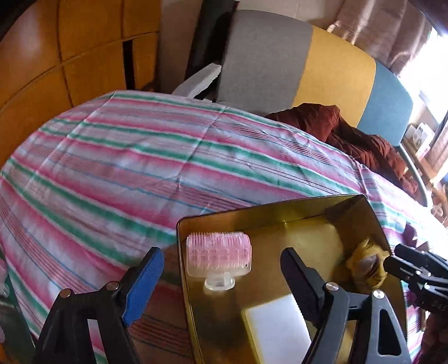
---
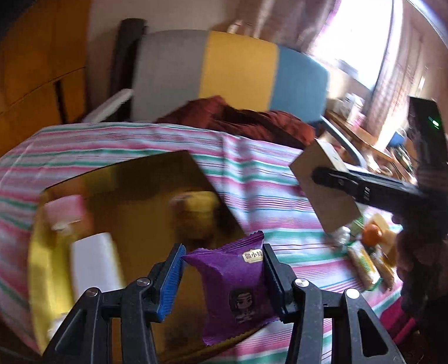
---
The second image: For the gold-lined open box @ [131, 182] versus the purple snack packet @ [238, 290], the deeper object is the gold-lined open box.
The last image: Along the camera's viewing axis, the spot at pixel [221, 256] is ten centimetres out.
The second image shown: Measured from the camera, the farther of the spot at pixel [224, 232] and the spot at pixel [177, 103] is the spot at pixel [177, 103].
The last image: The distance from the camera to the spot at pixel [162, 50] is seventy-three centimetres.
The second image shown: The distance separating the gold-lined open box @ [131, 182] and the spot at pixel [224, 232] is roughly eighteen centimetres.
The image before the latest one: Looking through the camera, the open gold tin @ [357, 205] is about twenty-three centimetres away.
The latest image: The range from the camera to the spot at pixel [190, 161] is thirty centimetres.
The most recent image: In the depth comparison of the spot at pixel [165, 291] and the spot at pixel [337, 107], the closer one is the spot at pixel [165, 291].
